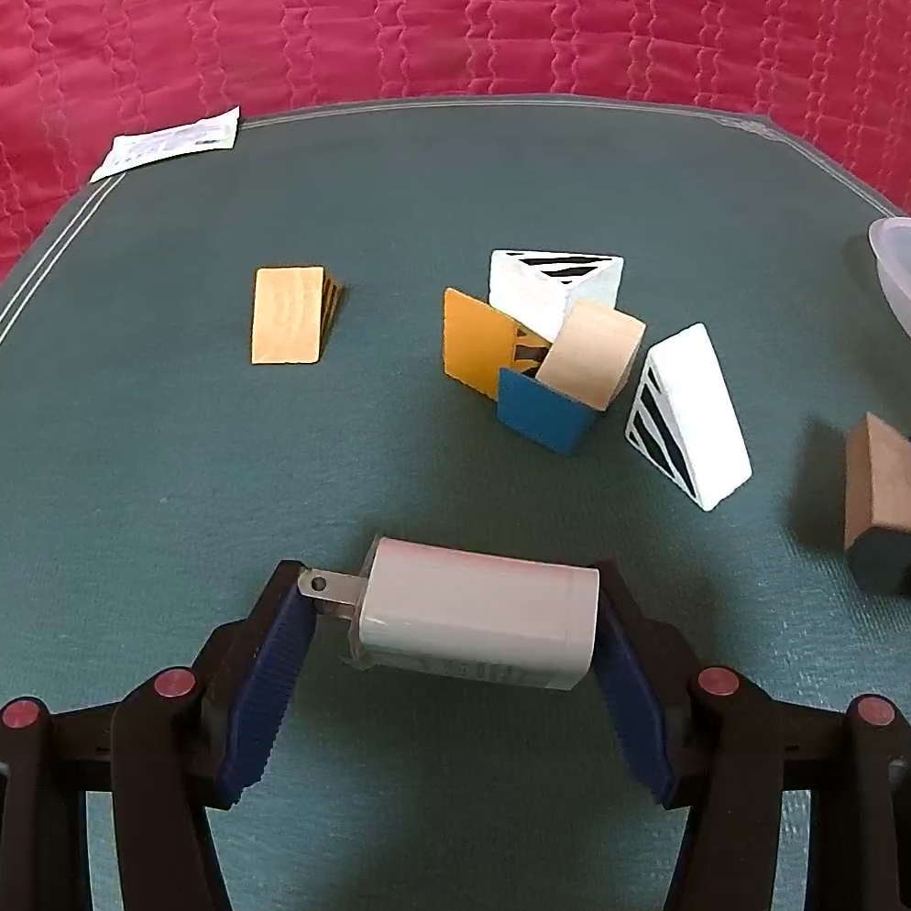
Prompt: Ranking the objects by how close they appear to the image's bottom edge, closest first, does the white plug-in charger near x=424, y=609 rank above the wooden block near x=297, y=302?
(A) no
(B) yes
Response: B

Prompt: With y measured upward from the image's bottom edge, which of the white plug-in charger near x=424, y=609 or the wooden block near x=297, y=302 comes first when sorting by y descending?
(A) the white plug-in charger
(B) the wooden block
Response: B

